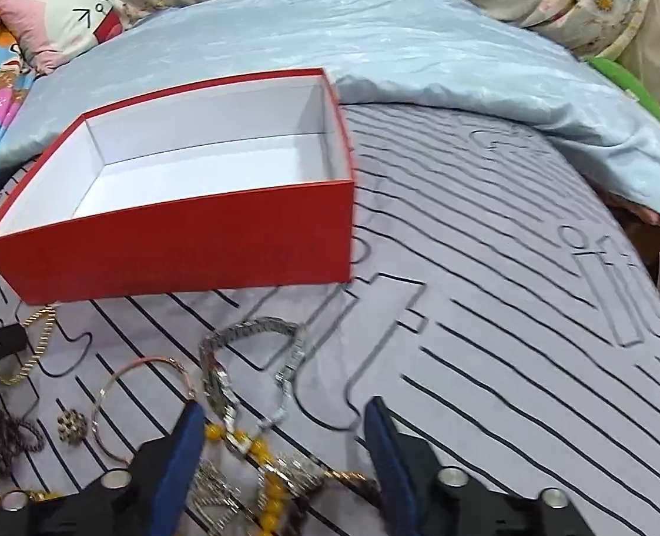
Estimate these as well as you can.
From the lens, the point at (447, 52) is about 17.9 inches away.
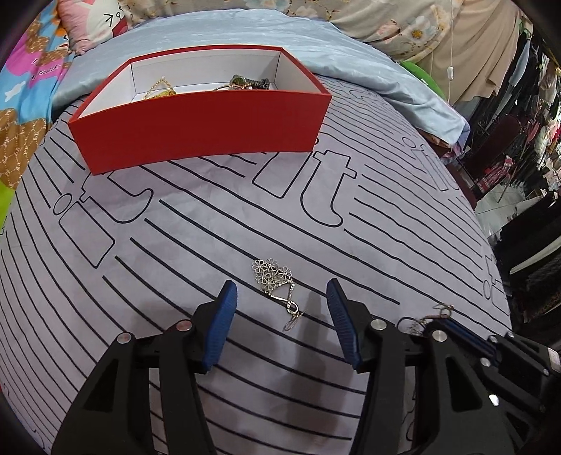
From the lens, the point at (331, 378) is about 4.4 inches away.
